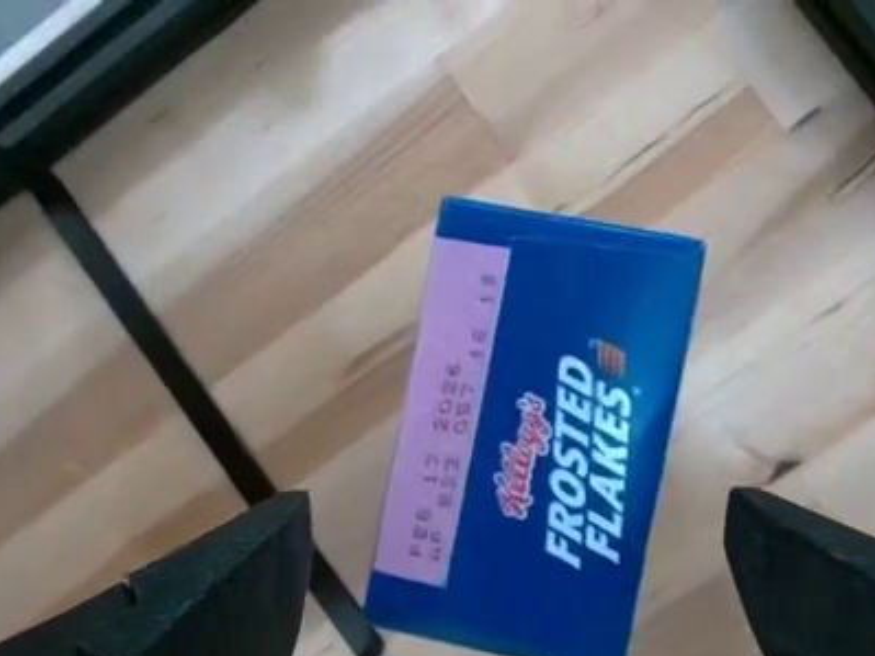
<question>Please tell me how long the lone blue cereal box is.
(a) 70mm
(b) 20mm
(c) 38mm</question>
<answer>a</answer>
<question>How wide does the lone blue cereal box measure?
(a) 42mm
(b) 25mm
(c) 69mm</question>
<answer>a</answer>
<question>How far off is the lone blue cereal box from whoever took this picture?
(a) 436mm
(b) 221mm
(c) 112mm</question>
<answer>c</answer>
